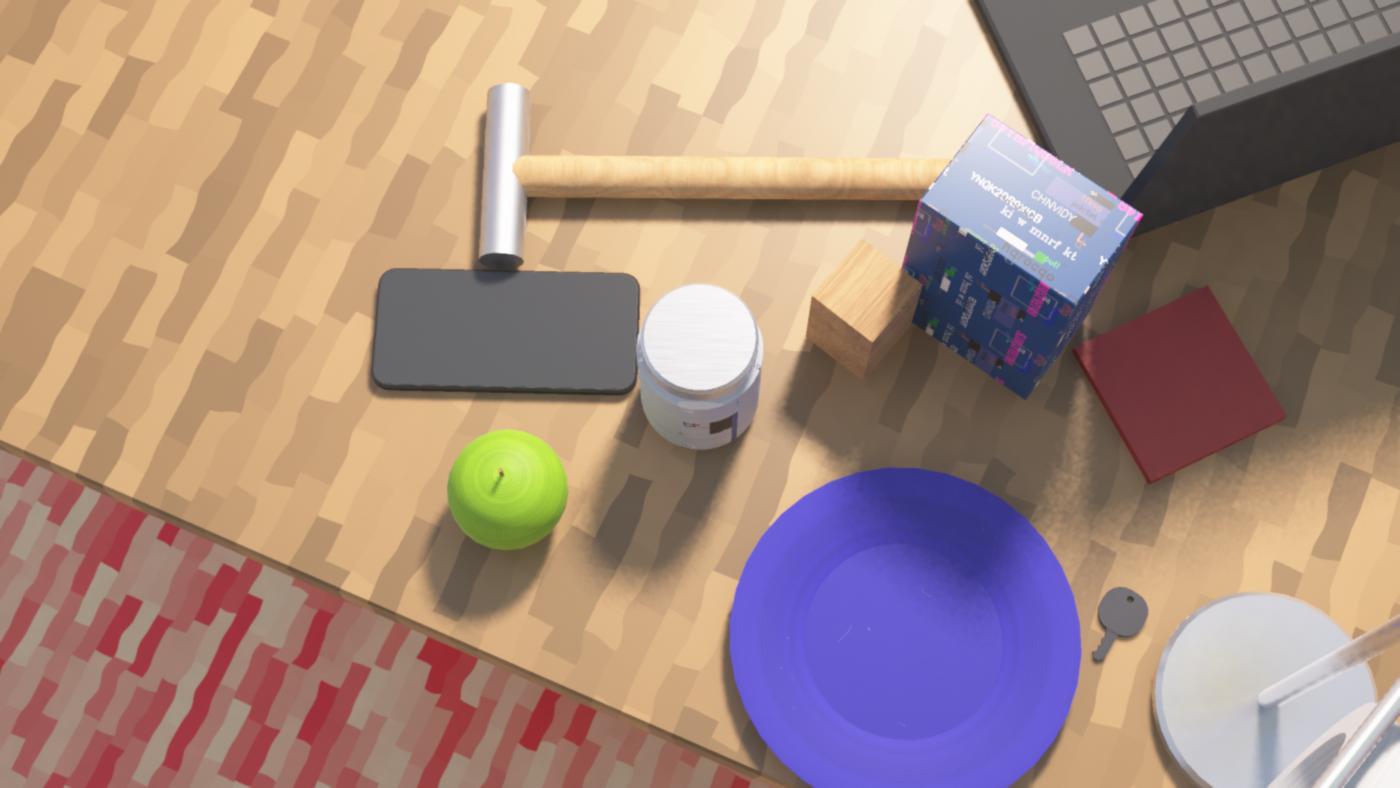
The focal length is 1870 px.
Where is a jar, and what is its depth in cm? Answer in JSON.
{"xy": [699, 365], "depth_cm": 99.5}
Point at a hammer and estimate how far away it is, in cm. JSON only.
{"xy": [658, 177], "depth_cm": 111.4}
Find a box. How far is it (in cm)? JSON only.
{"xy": [1012, 254], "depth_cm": 95.6}
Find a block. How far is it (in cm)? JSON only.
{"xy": [862, 309], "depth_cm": 104.2}
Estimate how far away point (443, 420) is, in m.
1.093
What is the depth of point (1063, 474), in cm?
108.2
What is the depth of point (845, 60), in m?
1.165
